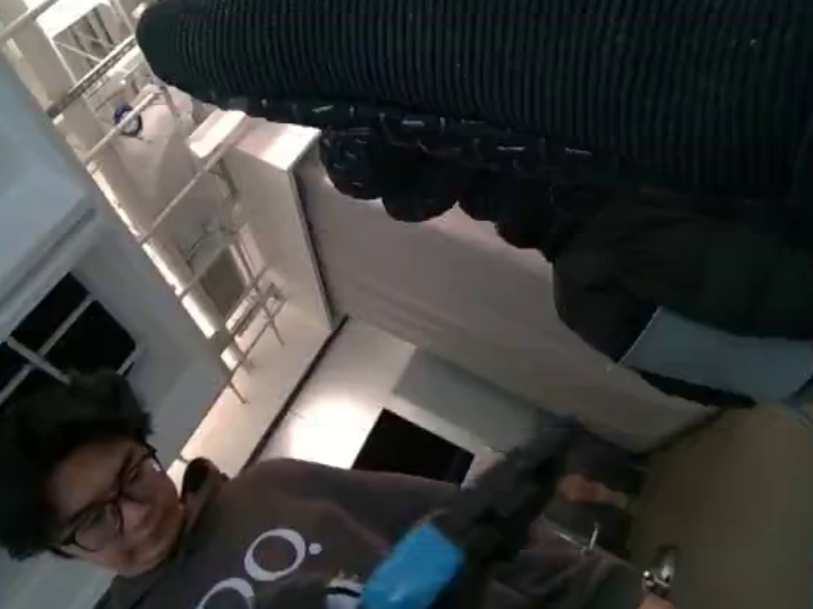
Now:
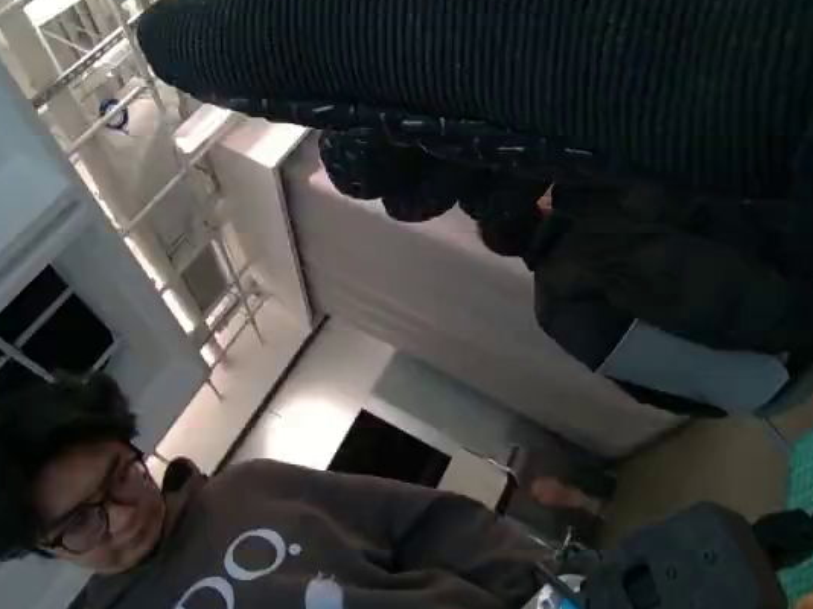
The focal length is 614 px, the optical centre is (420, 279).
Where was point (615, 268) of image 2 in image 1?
[636, 257]
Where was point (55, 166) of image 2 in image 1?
[71, 175]
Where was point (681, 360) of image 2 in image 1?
[706, 349]
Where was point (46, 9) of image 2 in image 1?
[58, 20]
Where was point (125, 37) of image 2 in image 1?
[136, 44]
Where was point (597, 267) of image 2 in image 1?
[617, 256]
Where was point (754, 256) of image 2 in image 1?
[780, 239]
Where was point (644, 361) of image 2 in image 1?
[669, 351]
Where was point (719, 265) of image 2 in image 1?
[743, 250]
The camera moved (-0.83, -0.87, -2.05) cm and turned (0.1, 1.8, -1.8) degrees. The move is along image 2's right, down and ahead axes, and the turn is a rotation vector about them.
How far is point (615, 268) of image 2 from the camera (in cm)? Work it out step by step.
Match in image 1: (636, 257)
Lens distortion: small
With the camera's turn undone = (636, 257) rotated by (-0.1, -1.8, 1.8) degrees = (615, 265)
Shift in y = 265 - 268 = -3 px, too small to triangulate
Estimated depth ~ 133.3 cm
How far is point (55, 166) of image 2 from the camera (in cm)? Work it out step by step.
Match in image 1: (71, 175)
Lens distortion: small
With the camera's turn undone = (71, 175) rotated by (-0.1, -1.8, 1.8) degrees = (49, 163)
Shift in x = 49 - 55 = -6 px, too small to triangulate
Estimated depth ~ 201.3 cm
